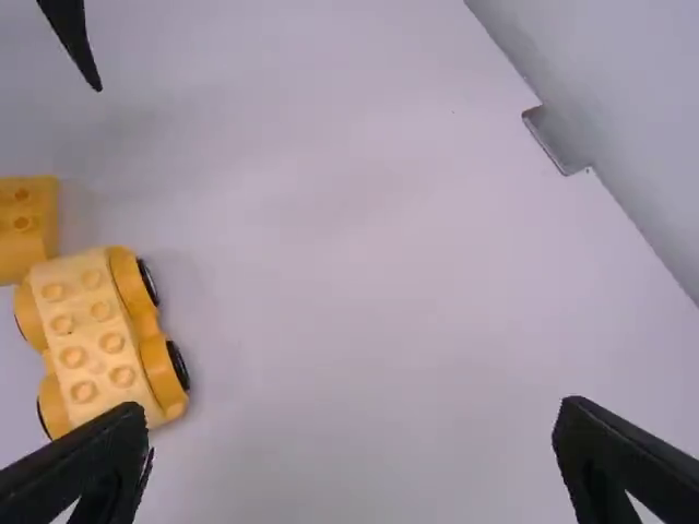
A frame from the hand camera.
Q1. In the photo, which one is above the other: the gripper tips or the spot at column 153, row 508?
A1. the gripper tips

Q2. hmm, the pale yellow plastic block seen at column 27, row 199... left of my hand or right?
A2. left

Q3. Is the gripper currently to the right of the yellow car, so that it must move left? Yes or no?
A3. yes

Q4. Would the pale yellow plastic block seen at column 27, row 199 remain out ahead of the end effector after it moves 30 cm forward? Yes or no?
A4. no

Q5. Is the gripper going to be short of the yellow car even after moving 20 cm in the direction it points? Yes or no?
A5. no

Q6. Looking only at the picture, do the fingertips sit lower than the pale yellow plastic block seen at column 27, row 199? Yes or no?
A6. yes

